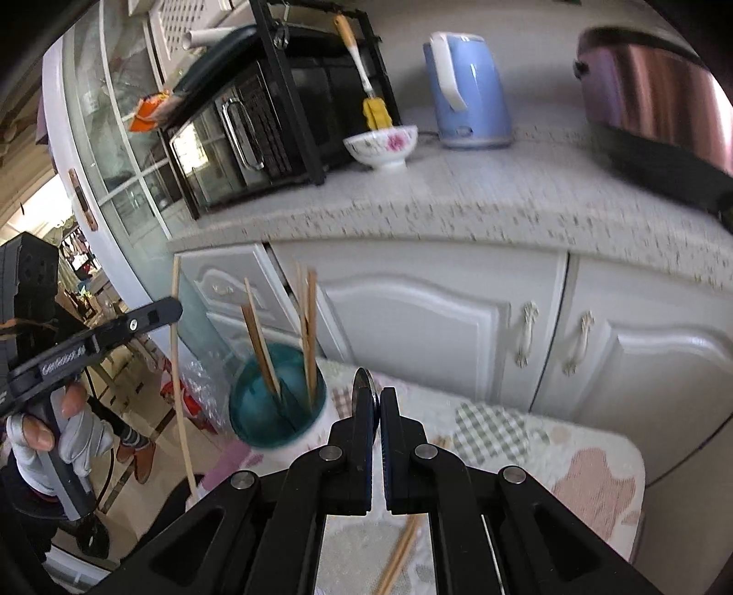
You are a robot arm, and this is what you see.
The z-distance from the camera to the quilted tabletop at pixel 504,430 is 0.31 metres.
The z-distance from the camera to the teal holder at pixel 275,408 is 0.33 metres.
The z-distance from the camera to the surface at 447,433 is 0.33 metres.
The z-distance from the camera to the surface at 223,478 is 0.35 metres.
The z-distance from the camera to the surface at 294,222 is 0.35 metres.
The z-distance from the camera to the surface at 185,283 is 0.76 metres.
Checking the surface at 302,216 against the surface at 133,285, the one with less depth is the surface at 302,216.
